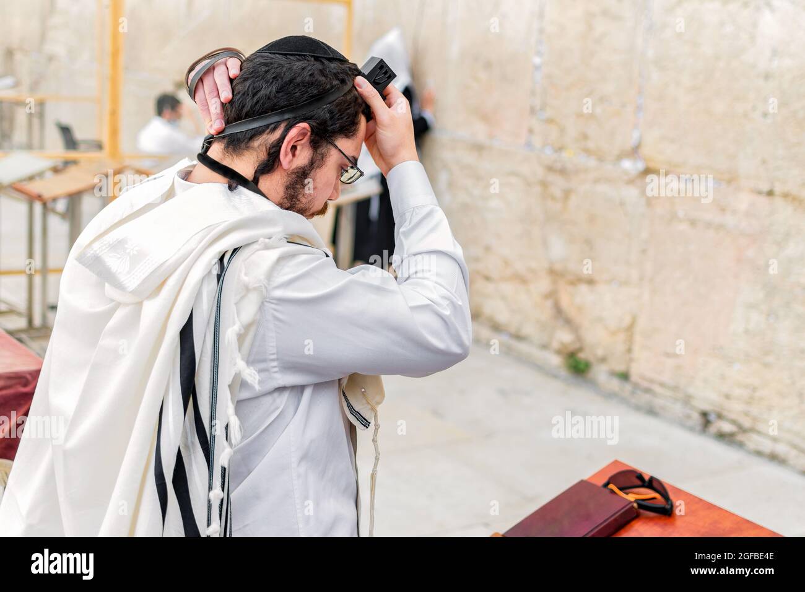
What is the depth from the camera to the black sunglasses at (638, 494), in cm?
196.6
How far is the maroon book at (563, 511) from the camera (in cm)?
188.0
